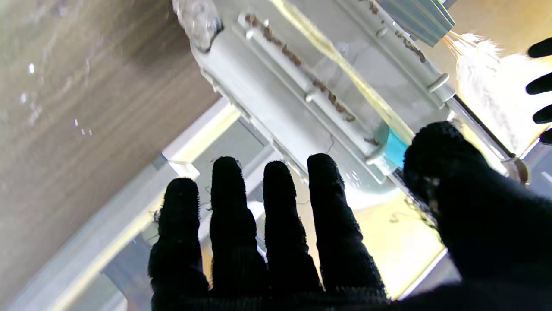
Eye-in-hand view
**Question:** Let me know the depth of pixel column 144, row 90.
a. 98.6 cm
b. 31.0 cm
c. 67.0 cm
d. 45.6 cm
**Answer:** b

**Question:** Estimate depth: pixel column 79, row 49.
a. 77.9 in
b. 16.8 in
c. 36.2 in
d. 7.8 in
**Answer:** d

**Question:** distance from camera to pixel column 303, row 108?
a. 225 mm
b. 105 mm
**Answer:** a

